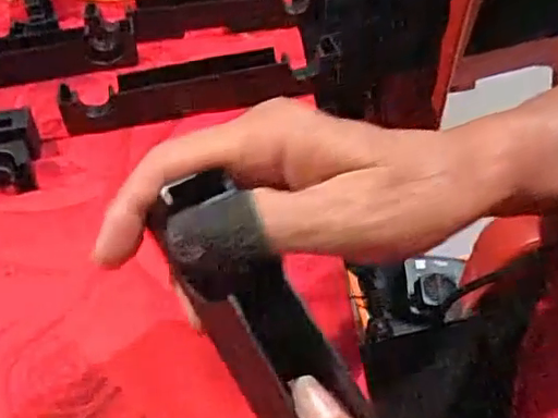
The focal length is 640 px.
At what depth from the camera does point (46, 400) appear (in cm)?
29.8

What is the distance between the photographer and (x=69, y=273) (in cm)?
34.7

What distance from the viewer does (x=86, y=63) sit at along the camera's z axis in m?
0.50

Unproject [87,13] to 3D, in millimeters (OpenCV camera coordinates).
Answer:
(-157, -161, 507)

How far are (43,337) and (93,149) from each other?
0.15 m

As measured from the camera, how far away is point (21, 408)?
29.5 cm

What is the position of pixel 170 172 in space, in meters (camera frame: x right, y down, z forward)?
(-0.037, -0.012, 0.213)

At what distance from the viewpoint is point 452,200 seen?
0.23 metres

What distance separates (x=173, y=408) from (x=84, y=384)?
48 millimetres

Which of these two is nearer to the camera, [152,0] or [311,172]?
[311,172]

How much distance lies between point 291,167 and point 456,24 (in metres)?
0.58

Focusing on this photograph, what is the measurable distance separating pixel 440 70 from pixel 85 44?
44.3 cm

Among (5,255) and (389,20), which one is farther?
(389,20)

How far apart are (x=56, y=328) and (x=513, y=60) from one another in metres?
0.72

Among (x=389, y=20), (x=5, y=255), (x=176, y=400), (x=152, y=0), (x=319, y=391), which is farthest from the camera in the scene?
(x=389, y=20)

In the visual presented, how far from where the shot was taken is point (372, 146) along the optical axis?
8.71 inches

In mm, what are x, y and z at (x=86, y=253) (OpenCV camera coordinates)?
(-110, 25, 354)

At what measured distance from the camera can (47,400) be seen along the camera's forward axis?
0.979ft

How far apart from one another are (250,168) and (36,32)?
353mm

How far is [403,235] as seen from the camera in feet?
0.72

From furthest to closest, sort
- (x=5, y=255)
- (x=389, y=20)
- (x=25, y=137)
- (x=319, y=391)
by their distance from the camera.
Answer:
(x=389, y=20)
(x=25, y=137)
(x=5, y=255)
(x=319, y=391)

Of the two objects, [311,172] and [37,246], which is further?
[37,246]

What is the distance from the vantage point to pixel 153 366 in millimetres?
310
